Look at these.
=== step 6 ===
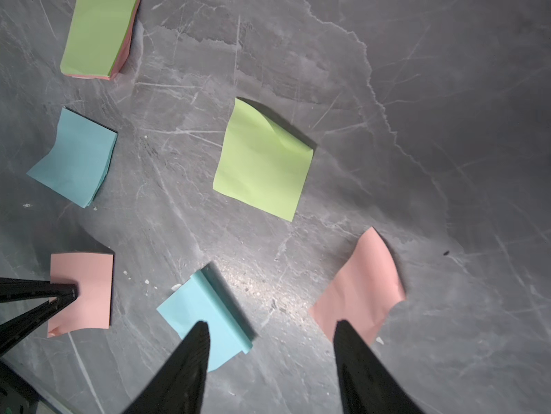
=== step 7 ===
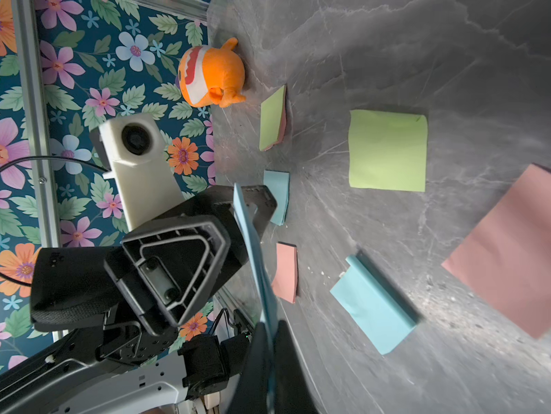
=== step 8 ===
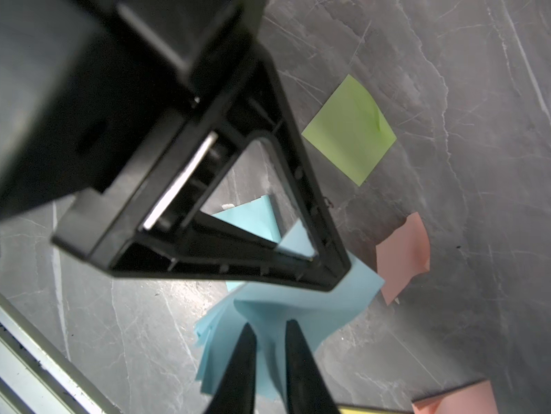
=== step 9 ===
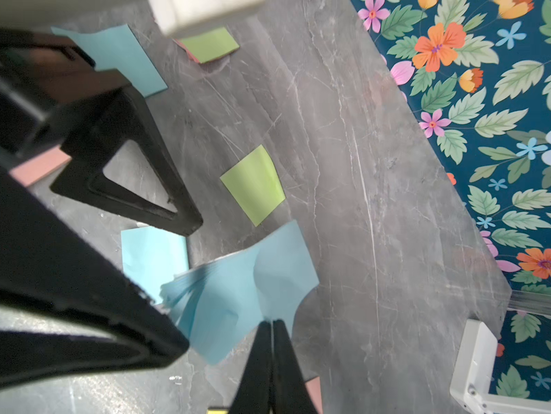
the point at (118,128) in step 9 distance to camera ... 4.2 inches
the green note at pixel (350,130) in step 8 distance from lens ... 9.0 inches
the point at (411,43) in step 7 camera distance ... 7.4 inches
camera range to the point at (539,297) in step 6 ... 6.1 inches
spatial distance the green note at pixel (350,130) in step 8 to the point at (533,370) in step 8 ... 10.6 inches
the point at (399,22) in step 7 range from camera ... 7.7 inches
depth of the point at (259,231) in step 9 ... 11.8 inches
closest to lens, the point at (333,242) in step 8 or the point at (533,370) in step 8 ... the point at (333,242) in step 8
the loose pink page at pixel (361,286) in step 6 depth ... 6.5 inches
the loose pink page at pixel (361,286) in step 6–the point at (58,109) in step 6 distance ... 13.3 inches
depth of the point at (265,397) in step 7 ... 2.5 inches
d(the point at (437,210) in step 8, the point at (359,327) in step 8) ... 5.0 inches
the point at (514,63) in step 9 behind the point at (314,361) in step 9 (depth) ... 2.9 inches
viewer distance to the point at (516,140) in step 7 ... 5.7 inches
